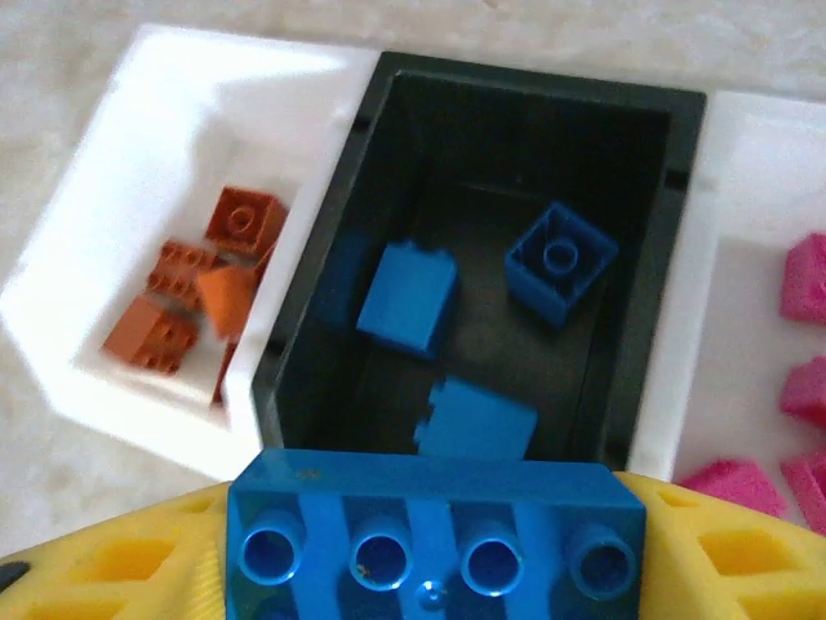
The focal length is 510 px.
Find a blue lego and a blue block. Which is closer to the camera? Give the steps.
Blue lego: pixel (474, 423), depth ≈ 19.8 cm
Blue block: pixel (340, 535), depth ≈ 7.1 cm
Compare the depths: 7.1 < 19.8
Closer: blue block
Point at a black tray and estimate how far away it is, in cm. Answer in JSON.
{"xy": [460, 151], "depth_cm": 22.8}
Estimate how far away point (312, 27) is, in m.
0.314
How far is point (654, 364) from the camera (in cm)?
14.8
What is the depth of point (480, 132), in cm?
20.9
